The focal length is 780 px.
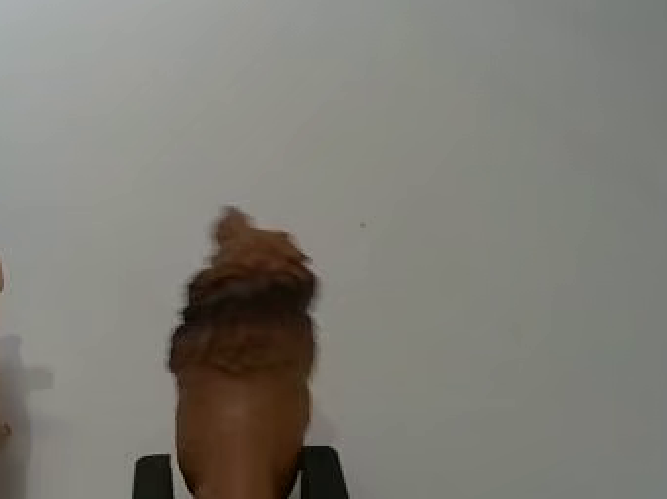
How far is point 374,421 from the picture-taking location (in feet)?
0.753

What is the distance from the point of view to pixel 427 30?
40.2cm

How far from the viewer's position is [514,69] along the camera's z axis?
1.251 ft

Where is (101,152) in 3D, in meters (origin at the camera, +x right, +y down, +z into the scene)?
(-0.096, -0.040, 0.312)

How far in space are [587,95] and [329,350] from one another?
0.640ft

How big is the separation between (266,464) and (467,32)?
301mm

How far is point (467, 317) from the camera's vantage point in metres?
0.264

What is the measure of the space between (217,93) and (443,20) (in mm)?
132

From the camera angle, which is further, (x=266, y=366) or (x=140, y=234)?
(x=140, y=234)

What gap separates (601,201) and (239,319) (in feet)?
0.635

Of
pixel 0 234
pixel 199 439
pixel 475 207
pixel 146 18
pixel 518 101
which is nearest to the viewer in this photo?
pixel 199 439

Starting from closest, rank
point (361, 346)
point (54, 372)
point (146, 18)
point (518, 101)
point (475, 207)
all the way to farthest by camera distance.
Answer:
1. point (54, 372)
2. point (361, 346)
3. point (475, 207)
4. point (518, 101)
5. point (146, 18)

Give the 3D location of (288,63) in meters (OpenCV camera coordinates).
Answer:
(-0.022, -0.088, 0.371)

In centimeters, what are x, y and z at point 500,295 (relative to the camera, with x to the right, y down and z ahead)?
(5.6, 1.6, 27.3)

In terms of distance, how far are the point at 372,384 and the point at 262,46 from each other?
0.205 meters

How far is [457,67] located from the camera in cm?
38.0

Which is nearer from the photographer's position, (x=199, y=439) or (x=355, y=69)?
(x=199, y=439)

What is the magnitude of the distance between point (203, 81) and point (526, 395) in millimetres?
204

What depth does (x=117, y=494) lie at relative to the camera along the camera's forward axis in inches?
7.94

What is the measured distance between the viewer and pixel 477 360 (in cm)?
25.1

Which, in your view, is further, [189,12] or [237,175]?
[189,12]

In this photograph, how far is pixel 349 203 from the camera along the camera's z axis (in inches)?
11.86

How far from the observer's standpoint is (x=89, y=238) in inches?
10.81
